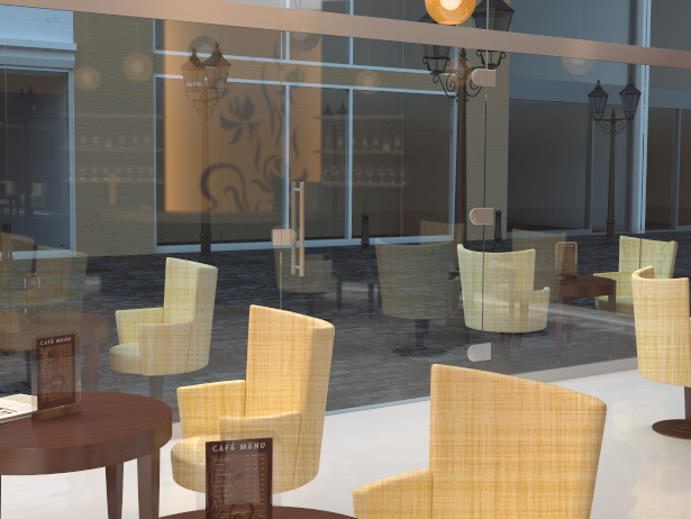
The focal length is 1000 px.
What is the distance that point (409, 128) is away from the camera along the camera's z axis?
680 cm

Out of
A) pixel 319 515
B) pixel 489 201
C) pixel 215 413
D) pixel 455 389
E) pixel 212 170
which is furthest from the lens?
pixel 489 201

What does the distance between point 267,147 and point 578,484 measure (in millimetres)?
3924

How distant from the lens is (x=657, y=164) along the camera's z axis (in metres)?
8.07

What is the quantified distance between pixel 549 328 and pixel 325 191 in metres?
2.25

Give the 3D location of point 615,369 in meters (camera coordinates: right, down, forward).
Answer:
(2.19, 0.89, 7.99)

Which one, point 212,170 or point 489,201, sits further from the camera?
point 489,201

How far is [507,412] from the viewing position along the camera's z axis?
3217 mm

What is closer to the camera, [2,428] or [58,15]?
[2,428]

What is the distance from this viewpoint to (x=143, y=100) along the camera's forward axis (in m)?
5.86

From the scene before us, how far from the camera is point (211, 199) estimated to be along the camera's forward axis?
20.1ft

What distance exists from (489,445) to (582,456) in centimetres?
53

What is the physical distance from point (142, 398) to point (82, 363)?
166cm

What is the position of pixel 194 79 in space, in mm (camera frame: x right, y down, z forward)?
(-895, -1077, 5999)

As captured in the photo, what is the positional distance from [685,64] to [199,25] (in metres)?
4.29

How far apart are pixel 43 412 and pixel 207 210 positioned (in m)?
2.37

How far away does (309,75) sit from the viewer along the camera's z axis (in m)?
6.38

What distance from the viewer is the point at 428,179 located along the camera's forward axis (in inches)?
272

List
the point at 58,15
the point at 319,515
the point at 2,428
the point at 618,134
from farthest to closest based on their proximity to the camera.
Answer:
the point at 618,134 > the point at 58,15 > the point at 2,428 > the point at 319,515

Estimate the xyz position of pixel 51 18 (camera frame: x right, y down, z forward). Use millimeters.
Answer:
(-1608, -1322, 5557)

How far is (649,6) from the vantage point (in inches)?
310

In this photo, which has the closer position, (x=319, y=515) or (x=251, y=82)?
(x=319, y=515)

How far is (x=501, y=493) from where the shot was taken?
3.22 metres
